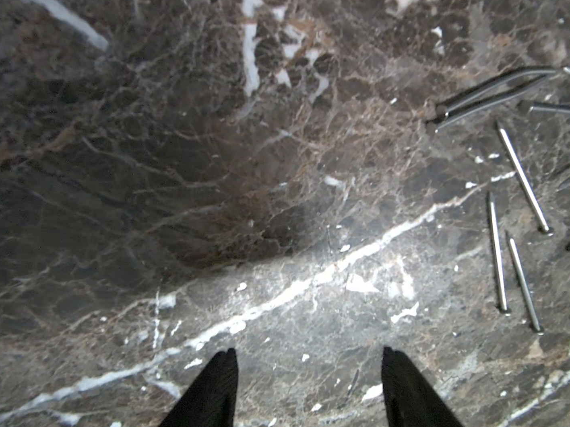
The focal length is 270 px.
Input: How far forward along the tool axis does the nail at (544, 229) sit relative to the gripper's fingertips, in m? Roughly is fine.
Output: 0.08 metres
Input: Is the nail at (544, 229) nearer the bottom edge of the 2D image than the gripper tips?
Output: no
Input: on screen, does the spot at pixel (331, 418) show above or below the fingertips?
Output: below
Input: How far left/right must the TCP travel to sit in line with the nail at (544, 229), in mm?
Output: right by 140 millimetres
